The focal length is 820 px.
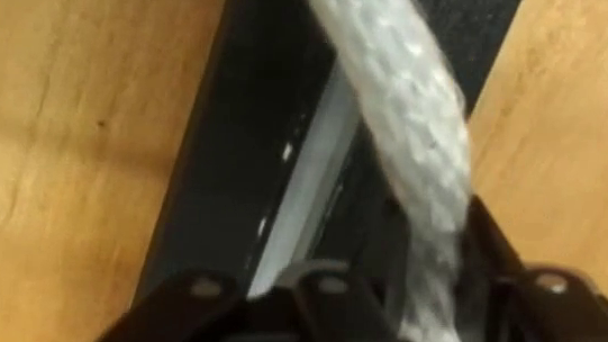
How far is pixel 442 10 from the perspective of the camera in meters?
0.196

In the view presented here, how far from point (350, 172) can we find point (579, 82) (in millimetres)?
112

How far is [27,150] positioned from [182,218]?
73 mm

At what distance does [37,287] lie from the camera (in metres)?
0.272

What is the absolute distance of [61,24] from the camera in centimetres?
23.7

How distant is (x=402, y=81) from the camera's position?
0.150 meters

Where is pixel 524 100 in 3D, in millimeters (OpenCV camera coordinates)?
(74, -24, 281)

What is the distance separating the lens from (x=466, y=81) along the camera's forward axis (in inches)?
8.12

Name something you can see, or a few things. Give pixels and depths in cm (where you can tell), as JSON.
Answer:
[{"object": "black strip", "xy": [265, 92], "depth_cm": 19.6}, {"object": "white string", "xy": [395, 63]}]

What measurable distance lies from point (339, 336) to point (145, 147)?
0.159 m

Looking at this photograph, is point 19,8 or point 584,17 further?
point 584,17

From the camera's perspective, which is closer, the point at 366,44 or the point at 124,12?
the point at 366,44

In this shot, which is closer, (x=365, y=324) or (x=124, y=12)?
(x=365, y=324)

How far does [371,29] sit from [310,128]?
0.057m

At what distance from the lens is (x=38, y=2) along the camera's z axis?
0.763 feet

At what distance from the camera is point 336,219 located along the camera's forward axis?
8.53 inches

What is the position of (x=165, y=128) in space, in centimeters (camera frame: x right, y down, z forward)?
(-4.3, -1.3, 25.7)

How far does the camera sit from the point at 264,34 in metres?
0.190
